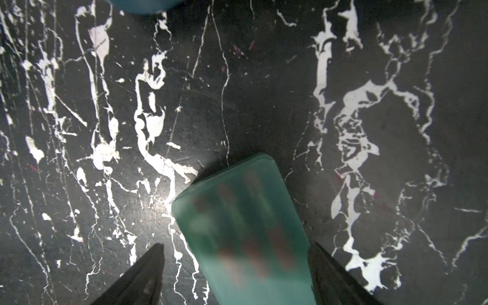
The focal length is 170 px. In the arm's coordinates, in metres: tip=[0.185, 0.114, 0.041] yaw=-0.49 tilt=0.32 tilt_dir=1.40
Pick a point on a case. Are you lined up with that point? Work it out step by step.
Case: at (243, 224)
Where the gripper would land: (239, 243)
Gap right in the picture: about 0.002 m
Gap up in the picture: about 0.011 m
Picture right, in the arm's axes = (cos(yaw), sin(yaw)) = (cos(-0.49), sin(-0.49)) = (0.882, -0.471)
Picture up, in the arm's axes = (-sin(yaw), cos(yaw)) = (0.471, 0.882)
Move = gap right * picture right + gap up * picture up = 0.002 * (0.882, -0.471) + 0.011 * (0.471, 0.882) = (0.007, 0.009) m
Goal = tip + move = (0.185, 0.114) + (0.007, 0.009) = (0.192, 0.123) m
Length of the move = sqrt(0.007^2 + 0.009^2) = 0.011 m
Lined up (within 0.02 m)? 0.011 < 0.02, so yes
